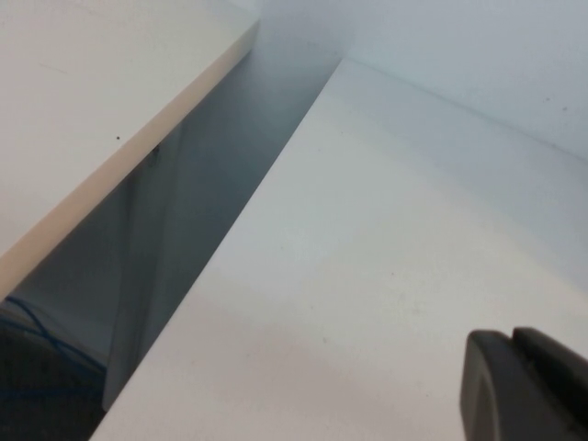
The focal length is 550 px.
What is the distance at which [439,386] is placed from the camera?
0.302 meters

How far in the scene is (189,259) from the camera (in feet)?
2.824

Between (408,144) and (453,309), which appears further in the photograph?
(408,144)

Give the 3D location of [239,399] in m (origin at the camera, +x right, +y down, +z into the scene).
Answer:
(-0.024, 0.080, 0.260)

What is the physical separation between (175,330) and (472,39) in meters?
0.434

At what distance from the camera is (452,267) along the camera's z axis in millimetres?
384

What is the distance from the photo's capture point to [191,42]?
503 mm

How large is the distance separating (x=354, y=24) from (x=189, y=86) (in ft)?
0.701

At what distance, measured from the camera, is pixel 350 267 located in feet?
1.158

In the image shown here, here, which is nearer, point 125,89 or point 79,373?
point 125,89

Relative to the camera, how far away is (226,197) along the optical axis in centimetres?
76.2

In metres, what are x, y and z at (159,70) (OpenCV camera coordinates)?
(-0.106, -0.128, 0.452)

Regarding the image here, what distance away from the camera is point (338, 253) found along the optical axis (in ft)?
1.181

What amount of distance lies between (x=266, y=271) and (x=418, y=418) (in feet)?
0.377

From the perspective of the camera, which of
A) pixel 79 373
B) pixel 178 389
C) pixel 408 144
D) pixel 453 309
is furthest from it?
pixel 79 373

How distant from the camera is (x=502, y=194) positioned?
480 millimetres

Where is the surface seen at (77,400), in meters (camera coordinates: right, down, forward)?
(-0.428, 0.346, 1.125)

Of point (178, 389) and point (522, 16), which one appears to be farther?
point (522, 16)

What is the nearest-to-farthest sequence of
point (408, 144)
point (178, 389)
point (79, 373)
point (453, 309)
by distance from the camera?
point (178, 389)
point (453, 309)
point (408, 144)
point (79, 373)

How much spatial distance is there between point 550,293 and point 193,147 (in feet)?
1.576

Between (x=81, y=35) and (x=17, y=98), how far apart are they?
0.111 metres

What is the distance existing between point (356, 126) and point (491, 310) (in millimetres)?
210

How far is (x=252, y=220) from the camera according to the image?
35.9 cm
